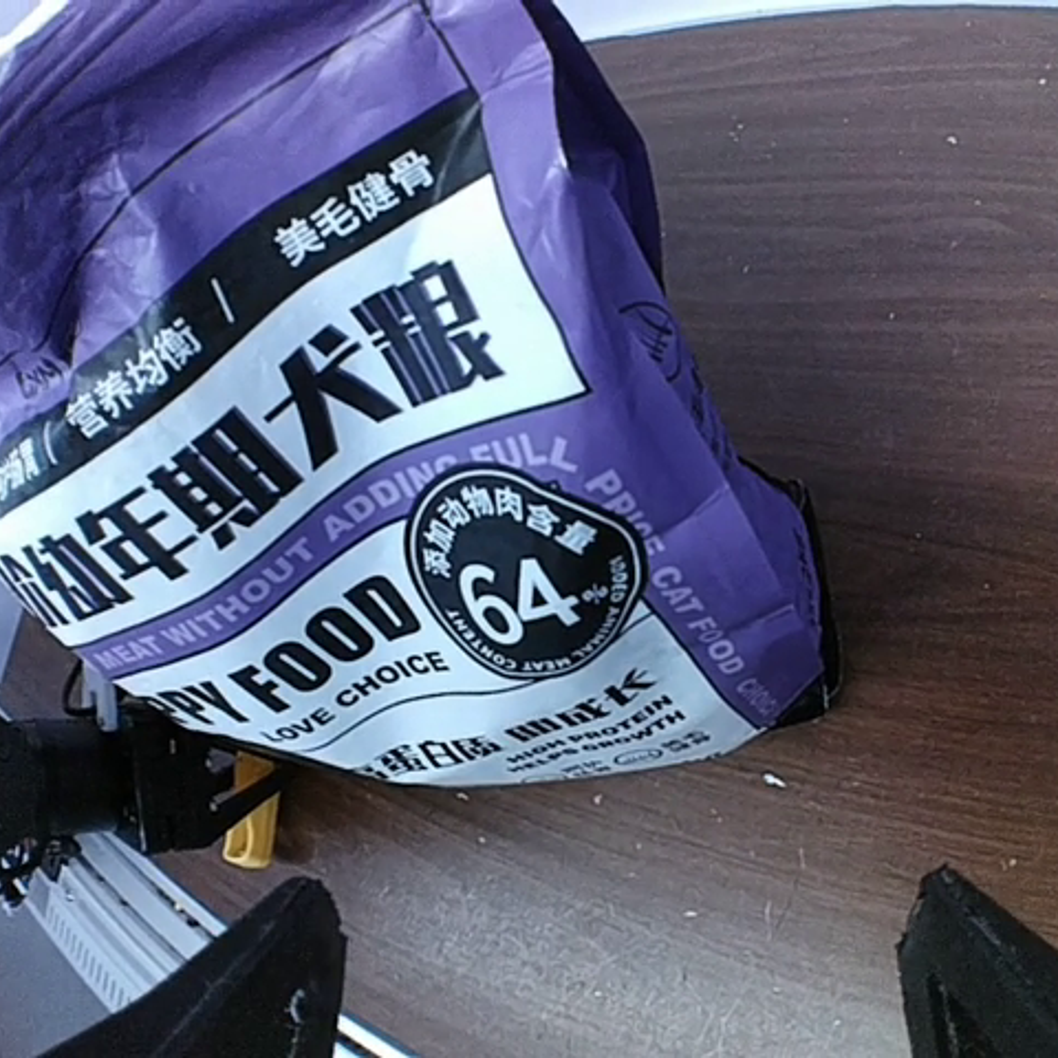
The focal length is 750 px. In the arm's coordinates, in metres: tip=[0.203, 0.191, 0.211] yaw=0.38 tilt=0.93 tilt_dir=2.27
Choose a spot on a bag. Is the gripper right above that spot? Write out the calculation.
Bag: at (300, 386)
Going straight down, the gripper lands at: (826, 876)
Gap right in the image ~ -0.058 m
Gap up in the image ~ 0.094 m
Image right, in the arm's axes = (cos(yaw), sin(yaw)) = (cos(0.38), sin(0.38)) = (0.929, 0.371)
Image up, in the arm's axes = (-sin(yaw), cos(yaw)) = (-0.371, 0.929)
Move = gap right * image right + gap up * image up = -0.058 * (0.929, 0.371) + 0.094 * (-0.371, 0.929) = (-0.089, 0.066) m
Target = tip + move = (0.203, 0.191) + (-0.089, 0.066) = (0.114, 0.257) m
Distance to move = sqrt((-0.089)**2 + 0.066**2) = 0.111 m
Lined up (within 0.02 m)? 0.111 >= 0.02, so no
